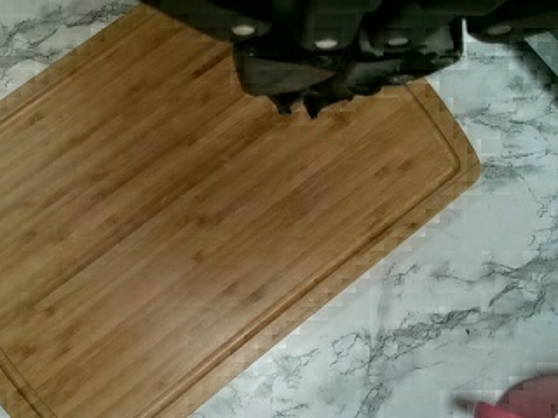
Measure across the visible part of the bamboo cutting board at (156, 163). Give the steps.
Actual size ≈ 29.2 cm
Edge pixels: (74, 51), (282, 336)
Apparent size = √((282 - 74)² + (336 - 51)²) = 353 px
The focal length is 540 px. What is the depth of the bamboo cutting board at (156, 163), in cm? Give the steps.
Distance = focal length · actual size / apparent size = 540 · 29.2 / 353 = 44.7 cm
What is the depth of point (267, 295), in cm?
41.3
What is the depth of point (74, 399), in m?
0.40
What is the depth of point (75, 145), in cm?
44.3
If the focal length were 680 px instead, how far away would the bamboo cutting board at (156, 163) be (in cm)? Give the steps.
Distance = focal length · actual size / apparent size = 680 · 29.2 / 353 = 56.2 cm
